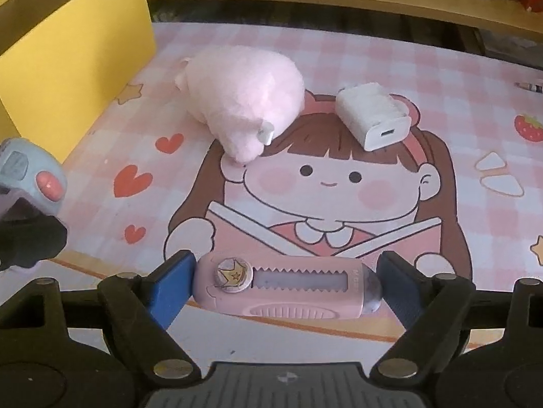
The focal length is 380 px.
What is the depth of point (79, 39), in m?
0.296
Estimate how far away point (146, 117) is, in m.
0.343
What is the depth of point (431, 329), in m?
0.069
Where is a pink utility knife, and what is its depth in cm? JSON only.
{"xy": [233, 284], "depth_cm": 12.9}
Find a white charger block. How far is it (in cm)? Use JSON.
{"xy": [378, 120], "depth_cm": 28.8}
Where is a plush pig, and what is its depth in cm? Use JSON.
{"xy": [244, 92], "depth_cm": 25.6}
